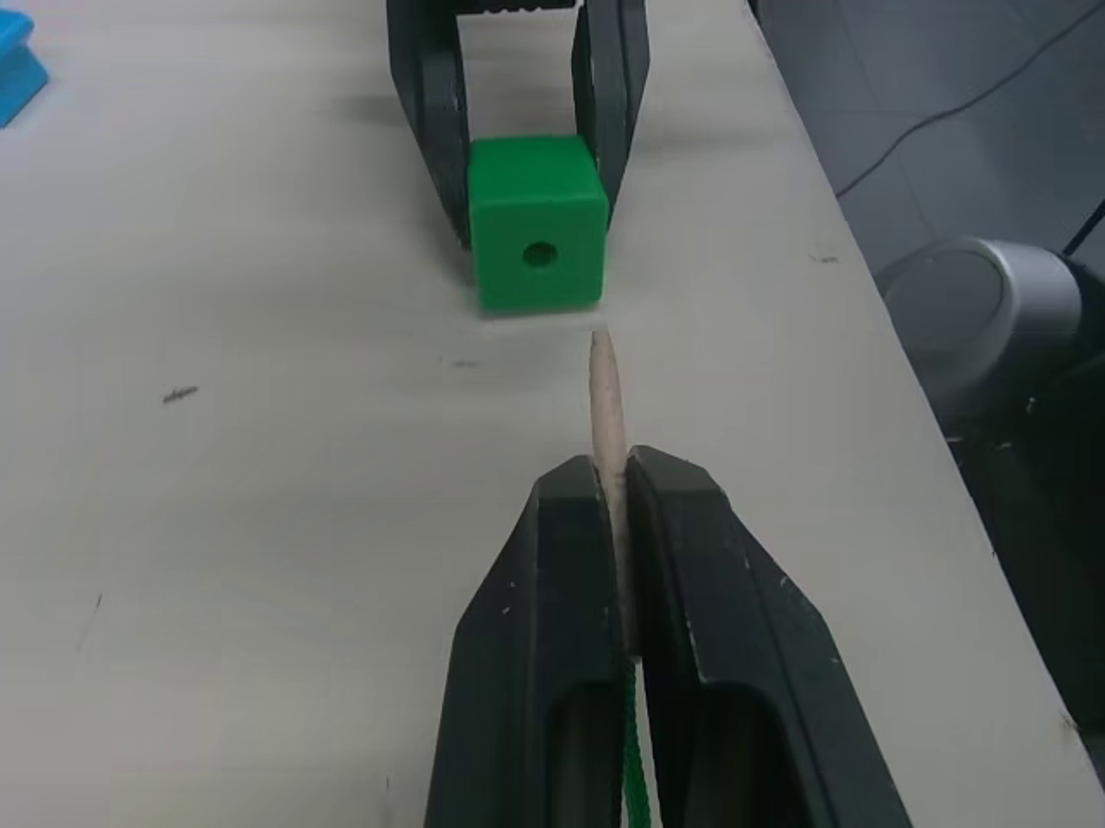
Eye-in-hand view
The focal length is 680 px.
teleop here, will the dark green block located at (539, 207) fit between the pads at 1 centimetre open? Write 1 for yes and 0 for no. 0
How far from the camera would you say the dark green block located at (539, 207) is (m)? Estimated at 0.140 metres.
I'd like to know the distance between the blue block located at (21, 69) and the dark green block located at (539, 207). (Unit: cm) Approximately 18.0 centimetres.
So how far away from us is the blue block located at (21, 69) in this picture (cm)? About 20.2 centimetres from the camera.
